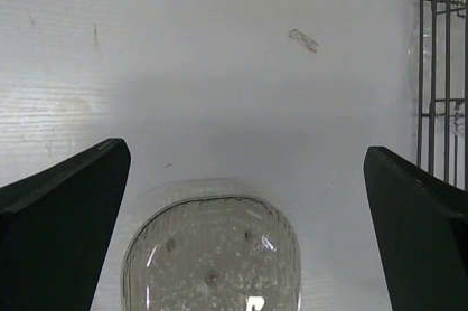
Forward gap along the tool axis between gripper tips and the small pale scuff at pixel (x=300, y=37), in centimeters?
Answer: roughly 21cm
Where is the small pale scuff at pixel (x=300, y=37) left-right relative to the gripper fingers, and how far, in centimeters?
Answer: right by 4cm
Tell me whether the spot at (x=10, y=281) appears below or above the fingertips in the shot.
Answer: below
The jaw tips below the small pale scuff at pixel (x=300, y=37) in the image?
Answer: yes
